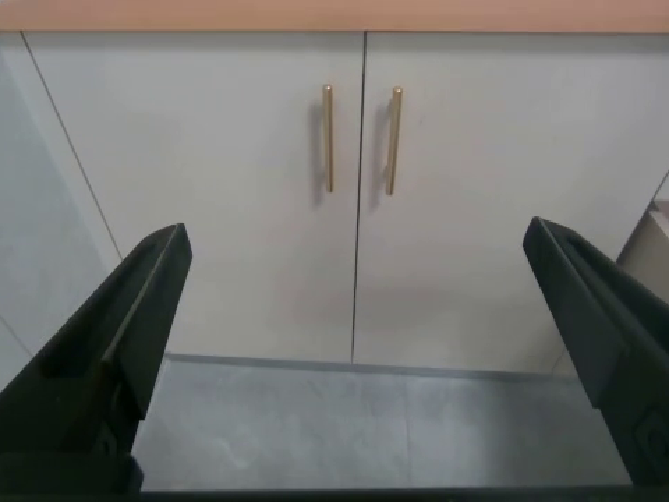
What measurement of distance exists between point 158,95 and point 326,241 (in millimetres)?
307

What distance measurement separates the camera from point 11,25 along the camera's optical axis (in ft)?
1.621

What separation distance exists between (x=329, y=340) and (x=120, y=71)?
0.572 metres

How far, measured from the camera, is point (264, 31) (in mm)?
486

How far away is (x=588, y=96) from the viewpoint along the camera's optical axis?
0.518 meters

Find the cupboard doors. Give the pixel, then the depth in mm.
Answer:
(230,195), 647 mm

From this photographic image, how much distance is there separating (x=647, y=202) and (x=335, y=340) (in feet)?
1.803

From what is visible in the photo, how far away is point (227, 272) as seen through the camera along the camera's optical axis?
2.487ft

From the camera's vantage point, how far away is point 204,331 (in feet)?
2.860

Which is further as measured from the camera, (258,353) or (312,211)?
(258,353)

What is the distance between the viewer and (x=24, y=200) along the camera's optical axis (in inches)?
22.50

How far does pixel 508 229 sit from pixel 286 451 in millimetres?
606

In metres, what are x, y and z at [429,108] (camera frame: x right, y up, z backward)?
(0.113, 0.168, -0.539)

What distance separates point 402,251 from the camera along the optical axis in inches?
27.72

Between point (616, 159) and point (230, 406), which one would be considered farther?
point (230, 406)

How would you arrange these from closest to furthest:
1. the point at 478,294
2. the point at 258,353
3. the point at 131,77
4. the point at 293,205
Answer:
1. the point at 131,77
2. the point at 293,205
3. the point at 478,294
4. the point at 258,353

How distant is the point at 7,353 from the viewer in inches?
21.71

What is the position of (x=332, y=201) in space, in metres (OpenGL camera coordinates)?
(-0.003, 0.069, -0.645)
